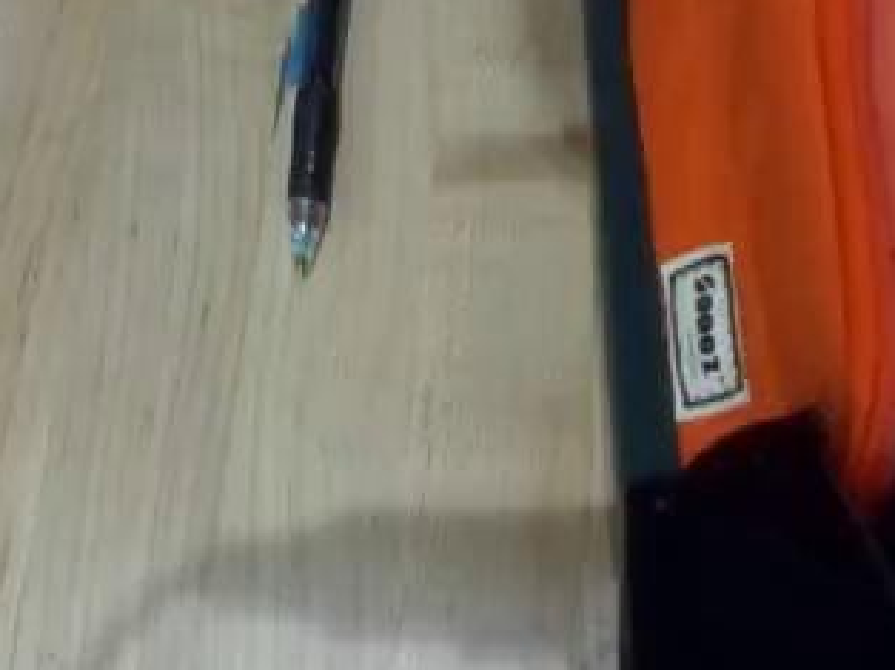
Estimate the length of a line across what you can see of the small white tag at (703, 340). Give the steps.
Physical span: about 3.7 cm
Edge pixels: (693, 251), (713, 416)
Apparent span = sqrt((713 - 693)^2 + (416 - 251)^2) = 166 px
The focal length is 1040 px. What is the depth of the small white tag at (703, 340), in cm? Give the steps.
Distance from the camera = focal length * physical span / apparent span = 1040 * 3.7 / 166 = 23.2 cm
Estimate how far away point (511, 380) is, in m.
0.27
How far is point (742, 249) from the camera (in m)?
0.22
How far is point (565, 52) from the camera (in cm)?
29.8
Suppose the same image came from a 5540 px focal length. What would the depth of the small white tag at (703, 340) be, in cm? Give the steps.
Distance from the camera = focal length * physical span / apparent span = 5540 * 3.7 / 166 = 123.5 cm
